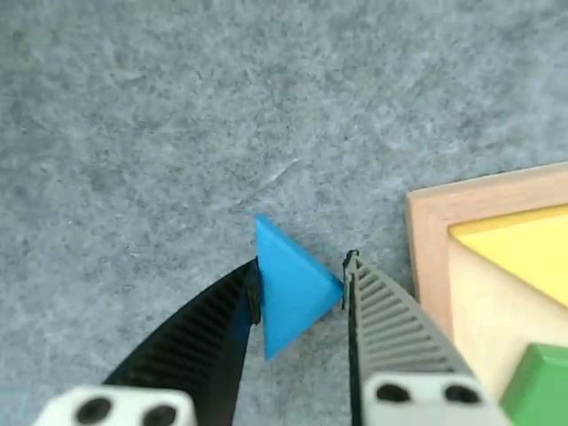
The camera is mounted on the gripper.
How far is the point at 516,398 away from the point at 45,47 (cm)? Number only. 18.9
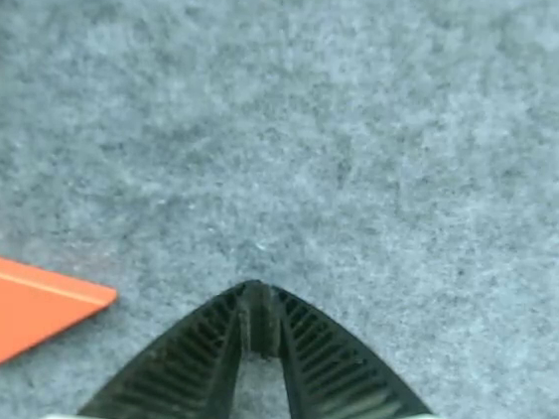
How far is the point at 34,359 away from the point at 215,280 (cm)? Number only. 5.4
